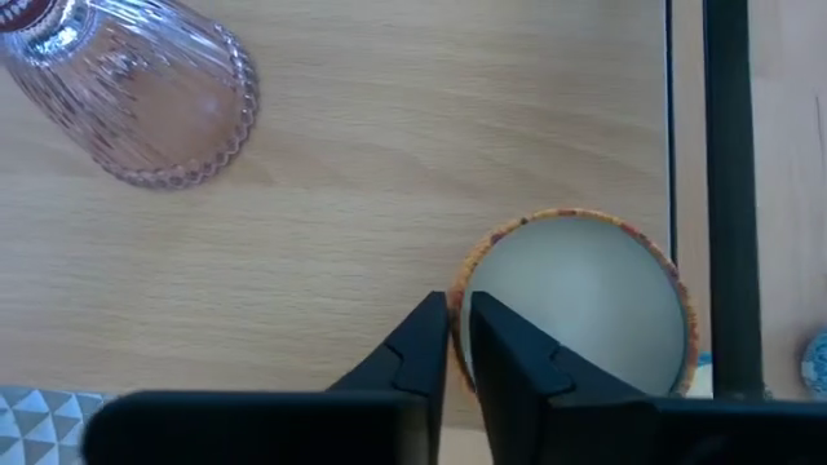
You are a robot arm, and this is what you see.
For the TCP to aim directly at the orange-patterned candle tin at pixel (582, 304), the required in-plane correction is 0.032m to the right and 0.003m up.
